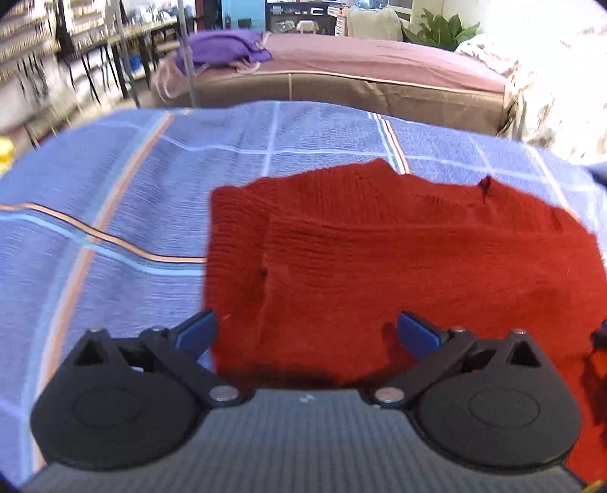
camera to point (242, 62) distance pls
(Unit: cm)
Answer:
62.6 centimetres
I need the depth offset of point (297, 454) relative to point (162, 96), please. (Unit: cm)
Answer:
-60.4 centimetres
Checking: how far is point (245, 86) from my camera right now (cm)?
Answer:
62.3 centimetres
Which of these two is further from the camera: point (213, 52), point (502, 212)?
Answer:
point (213, 52)
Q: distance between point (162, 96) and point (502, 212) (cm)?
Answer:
83.7 centimetres
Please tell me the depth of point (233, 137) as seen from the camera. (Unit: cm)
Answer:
32.1 centimetres
